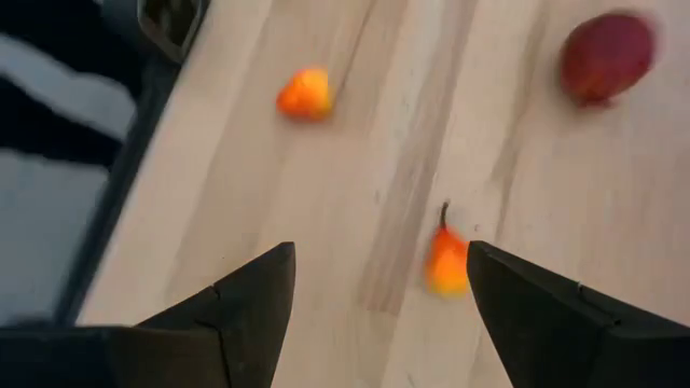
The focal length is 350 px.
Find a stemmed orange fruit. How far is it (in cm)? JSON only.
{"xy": [446, 264], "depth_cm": 18.7}
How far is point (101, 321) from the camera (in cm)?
21.1
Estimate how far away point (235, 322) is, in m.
0.063
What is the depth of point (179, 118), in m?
0.235
